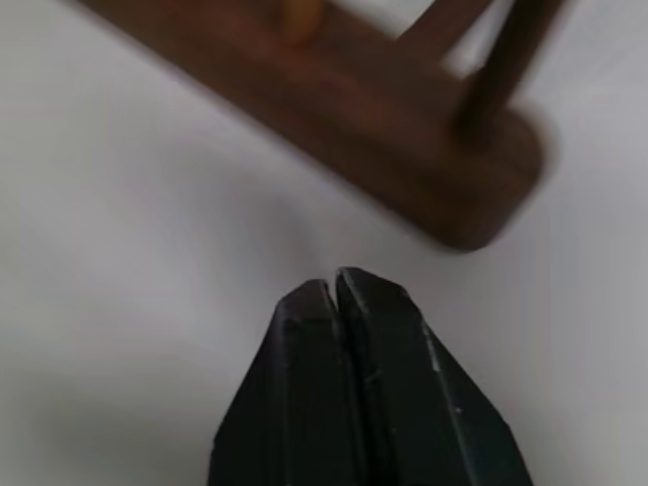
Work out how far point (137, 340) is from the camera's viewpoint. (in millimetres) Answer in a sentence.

The camera sees point (137, 340) at a depth of 109 millimetres.

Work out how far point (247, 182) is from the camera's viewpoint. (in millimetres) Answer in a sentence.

The camera sees point (247, 182) at a depth of 128 millimetres.

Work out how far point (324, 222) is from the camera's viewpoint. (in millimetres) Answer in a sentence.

The camera sees point (324, 222) at a depth of 126 millimetres.

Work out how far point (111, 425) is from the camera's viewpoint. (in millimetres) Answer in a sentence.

The camera sees point (111, 425) at a depth of 99 millimetres.

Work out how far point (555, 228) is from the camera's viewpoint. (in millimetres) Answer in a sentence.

The camera sees point (555, 228) at a depth of 129 millimetres.

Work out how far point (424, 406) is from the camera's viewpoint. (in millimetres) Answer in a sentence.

The camera sees point (424, 406) at a depth of 64 millimetres.

